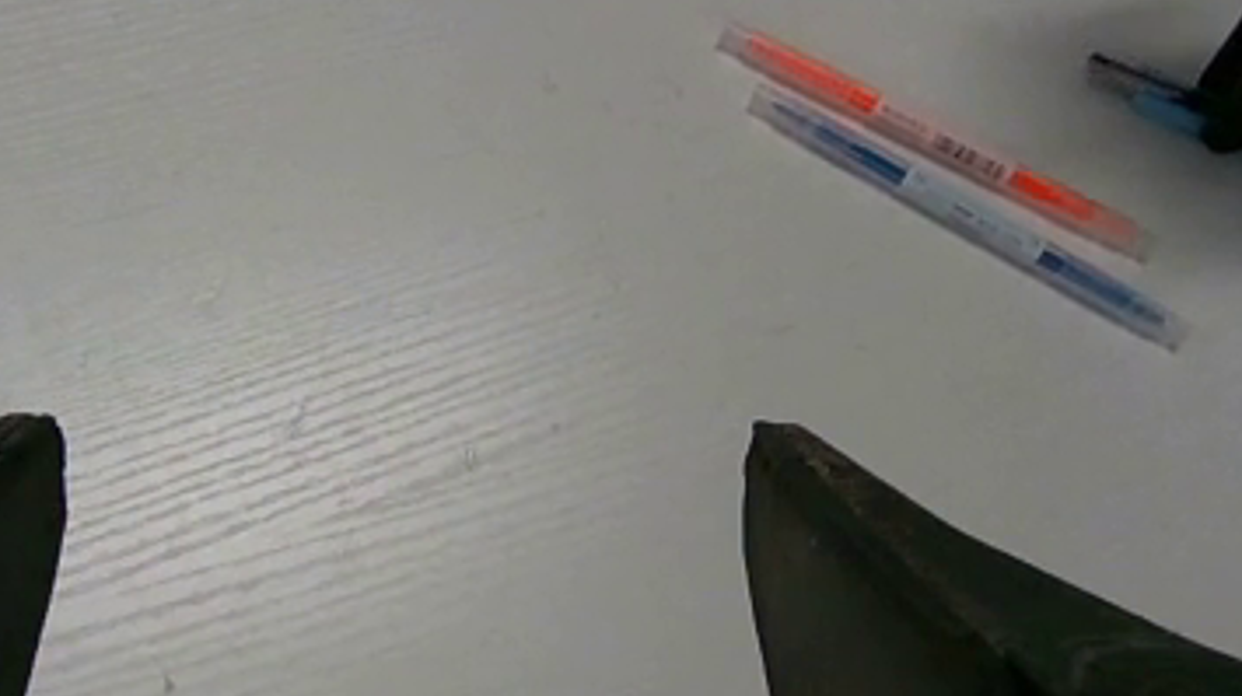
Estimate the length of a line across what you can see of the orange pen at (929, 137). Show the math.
Actual size ≈ 14.8 cm
Edges: (727, 35), (1145, 246)
Apparent size = √((1145 - 727)² + (246 - 35)²) = 468 px
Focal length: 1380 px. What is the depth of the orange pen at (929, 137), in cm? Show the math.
Distance from the camera = focal length × actual size / apparent size = 1380 × 14.8 / 468 = 43.6 cm
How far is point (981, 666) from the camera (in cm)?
8.2
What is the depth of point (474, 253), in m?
0.40
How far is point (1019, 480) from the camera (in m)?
0.40
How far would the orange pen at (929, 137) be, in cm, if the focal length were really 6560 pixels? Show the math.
Distance from the camera = focal length × actual size / apparent size = 6560 × 14.8 / 468 = 207.5 cm
